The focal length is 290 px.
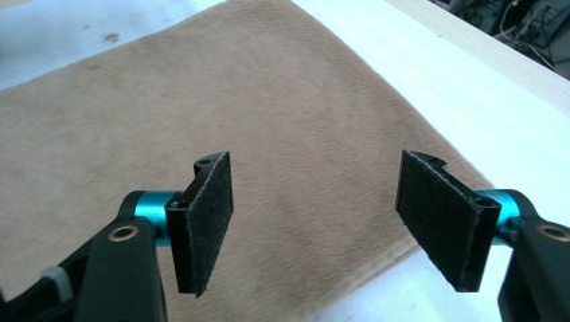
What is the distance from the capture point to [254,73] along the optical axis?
1.018 ft

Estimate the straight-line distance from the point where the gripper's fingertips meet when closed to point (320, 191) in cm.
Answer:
11.7

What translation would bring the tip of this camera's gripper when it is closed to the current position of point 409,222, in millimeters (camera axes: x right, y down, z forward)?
(34, 15, -11)

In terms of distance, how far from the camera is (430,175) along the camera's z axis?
87 millimetres

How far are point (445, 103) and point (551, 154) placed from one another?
0.090 m

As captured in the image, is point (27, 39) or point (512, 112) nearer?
point (512, 112)

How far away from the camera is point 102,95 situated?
303 mm

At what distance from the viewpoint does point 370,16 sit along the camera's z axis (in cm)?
36.1

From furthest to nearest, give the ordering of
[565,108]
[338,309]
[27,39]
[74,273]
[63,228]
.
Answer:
[27,39]
[565,108]
[63,228]
[338,309]
[74,273]

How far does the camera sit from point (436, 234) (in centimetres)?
8.3

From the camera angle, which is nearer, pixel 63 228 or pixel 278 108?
pixel 63 228

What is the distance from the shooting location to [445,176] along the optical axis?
3.26 inches

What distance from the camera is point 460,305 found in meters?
0.178

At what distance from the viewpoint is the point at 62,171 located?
250 mm

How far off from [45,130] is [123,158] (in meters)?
0.097

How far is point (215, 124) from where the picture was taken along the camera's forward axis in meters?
0.271

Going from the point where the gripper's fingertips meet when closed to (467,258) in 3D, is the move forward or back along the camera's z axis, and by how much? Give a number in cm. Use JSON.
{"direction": "back", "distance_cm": 4.1}

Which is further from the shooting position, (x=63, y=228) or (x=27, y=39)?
(x=27, y=39)

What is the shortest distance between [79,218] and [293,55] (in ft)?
0.830

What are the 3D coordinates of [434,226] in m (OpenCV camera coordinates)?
(0.044, 0.019, 0.084)

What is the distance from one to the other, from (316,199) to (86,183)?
19.0 cm

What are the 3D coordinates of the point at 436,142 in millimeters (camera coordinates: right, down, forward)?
(128, -15, 246)

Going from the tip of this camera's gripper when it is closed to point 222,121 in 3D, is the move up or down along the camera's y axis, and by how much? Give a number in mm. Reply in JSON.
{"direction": "up", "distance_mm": 43}

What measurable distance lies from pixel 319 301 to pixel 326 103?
173 millimetres

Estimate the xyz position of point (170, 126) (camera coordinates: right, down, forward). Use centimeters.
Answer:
(-10.7, -3.2, 27.3)

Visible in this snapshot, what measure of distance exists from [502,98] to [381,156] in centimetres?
14.1

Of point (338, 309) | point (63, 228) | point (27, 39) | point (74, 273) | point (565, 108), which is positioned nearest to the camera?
point (74, 273)
